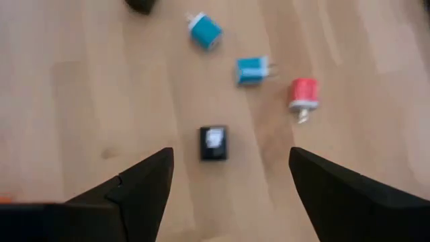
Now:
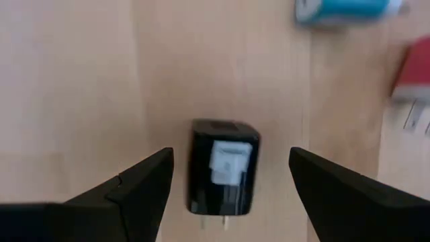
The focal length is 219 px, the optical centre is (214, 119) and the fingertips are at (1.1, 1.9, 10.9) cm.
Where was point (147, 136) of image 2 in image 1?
[179, 138]
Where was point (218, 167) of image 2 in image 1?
[210, 138]
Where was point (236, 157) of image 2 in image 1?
[217, 135]
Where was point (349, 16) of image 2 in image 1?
[252, 80]
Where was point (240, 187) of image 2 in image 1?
[220, 148]
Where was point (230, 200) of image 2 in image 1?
[216, 153]
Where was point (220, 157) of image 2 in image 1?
[209, 136]
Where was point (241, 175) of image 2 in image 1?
[220, 142]
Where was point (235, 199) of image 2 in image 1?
[219, 151]
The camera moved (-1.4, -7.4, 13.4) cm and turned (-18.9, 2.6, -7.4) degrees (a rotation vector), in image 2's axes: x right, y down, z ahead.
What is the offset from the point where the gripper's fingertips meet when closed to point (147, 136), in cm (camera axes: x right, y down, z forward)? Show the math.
In image 1: (179, 138)
Lens distortion: small
With the camera's turn undone = (179, 138) rotated by (18.9, -2.6, 7.4) degrees = (170, 59)
Shift in y = 59 − 136 = -77 px
Pixels from centre = 59 − 119 = -60 px
Depth = (focal length × move down − pixels from centre × move ahead) ÷ shift = (219 × (-7.4) − (-60) × 13.4) ÷ (-77) = (-1620.6 − (-804)) ÷ (-77) = -816.6 ÷ (-77) = 10.6 cm
Right of the camera = (x − centre x) × depth ÷ focal length = (147 − 214) × 10.6 ÷ 219 = -3.2 cm
Down from the camera = (y − centre y) × depth ÷ focal length = (136 − 119) × 10.6 ÷ 219 = 0.8 cm
From the fingertips = (right, down, depth) − fingertips = (-3.2, 0.8, 10.6) − (1.1, 1.9, 10.9) = (-4.3, -1.1, -0.3) cm
If I closed now, would that point be between the fingertips? maybe
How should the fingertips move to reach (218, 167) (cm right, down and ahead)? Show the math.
In image 1: (210, 138)
Lens distortion: small
With the camera's turn undone = (210, 138) rotated by (18.9, -2.6, 7.4) degrees = (202, 63)
Shift in y = 63 − 167 = -104 px
Pixels from centre = 63 − 119 = -56 px
Depth = (focal length × move down − pixels from centre × move ahead) ÷ shift = (219 × (-7.4) − (-56) × 13.4) ÷ (-104) = (-1620.6 − (-750.4)) ÷ (-104) = -870.2 ÷ (-104) = 8.4 cm
Right of the camera = (x − centre x) × depth ÷ focal length = (218 − 214) × 8.4 ÷ 219 = 0.2 cm
Down from the camera = (y − centre y) × depth ÷ focal length = (167 − 119) × 8.4 ÷ 219 = 1.8 cm
From the fingertips = (right, down, depth) − fingertips = (0.2, 1.8, 8.4) − (1.1, 1.9, 10.9) = (-0.9, -0.1, -2.5) cm
If I closed now, would that point be between the fingertips? yes
